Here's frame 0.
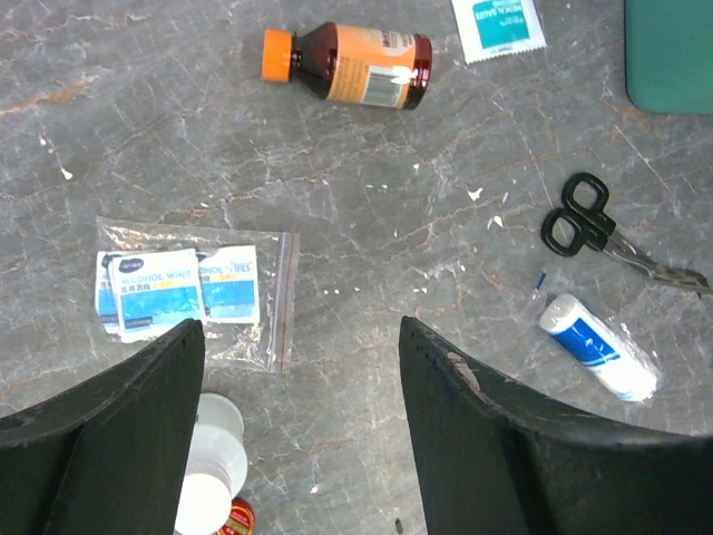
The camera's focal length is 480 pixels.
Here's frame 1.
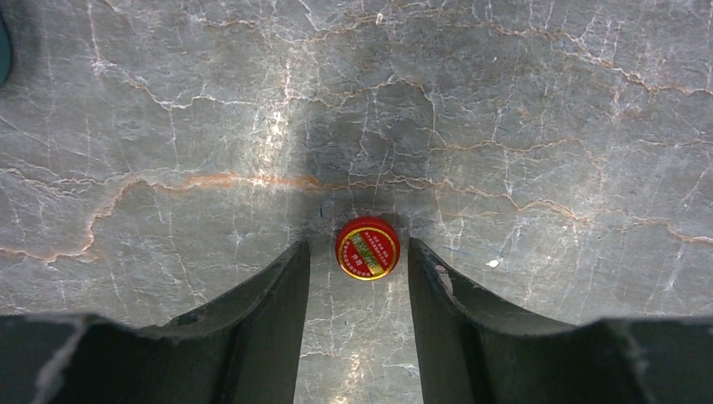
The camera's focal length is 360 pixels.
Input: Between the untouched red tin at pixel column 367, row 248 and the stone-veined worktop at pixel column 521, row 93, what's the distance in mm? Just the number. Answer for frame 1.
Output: 81
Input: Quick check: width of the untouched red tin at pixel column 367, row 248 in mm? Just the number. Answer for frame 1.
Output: 25
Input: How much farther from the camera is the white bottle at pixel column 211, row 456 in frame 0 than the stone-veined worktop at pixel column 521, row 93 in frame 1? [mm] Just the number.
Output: 99
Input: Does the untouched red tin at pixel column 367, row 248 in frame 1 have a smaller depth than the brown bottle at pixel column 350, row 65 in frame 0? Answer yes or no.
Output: Yes
